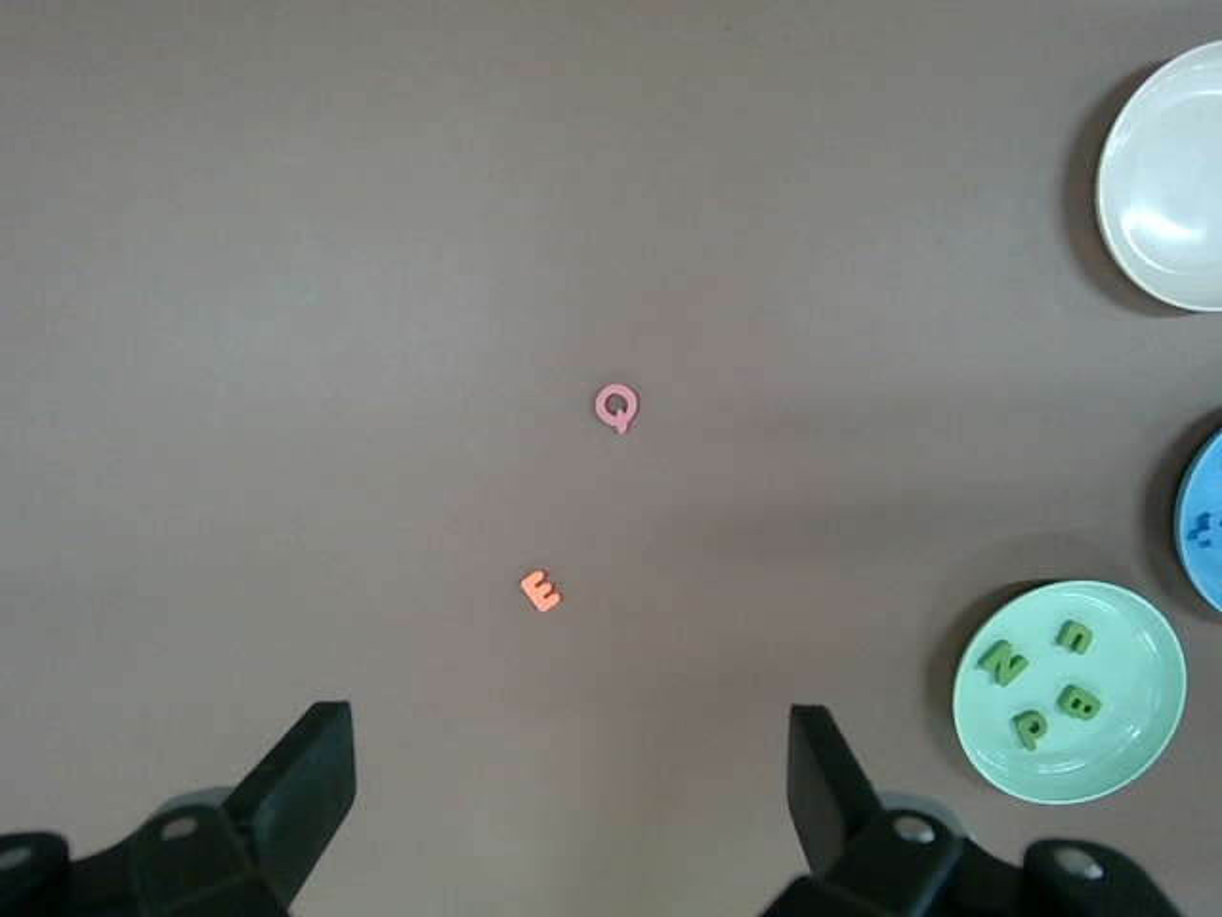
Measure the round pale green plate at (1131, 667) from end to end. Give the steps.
Real size: about 19.4 cm
Endpoints: (953, 692), (1184, 692)
Size in pixels = 1184 - 953 = 231 px
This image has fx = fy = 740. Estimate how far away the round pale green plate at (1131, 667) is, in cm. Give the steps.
Distance = focal length * real size / size in pixels = 740 * 19.4 / 231 = 62.1 cm
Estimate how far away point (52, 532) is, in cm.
60.4
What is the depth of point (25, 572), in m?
0.609
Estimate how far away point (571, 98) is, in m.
0.566
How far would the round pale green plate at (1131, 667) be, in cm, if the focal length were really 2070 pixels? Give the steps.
Distance = focal length * real size / size in pixels = 2070 * 19.4 / 231 = 173.8 cm
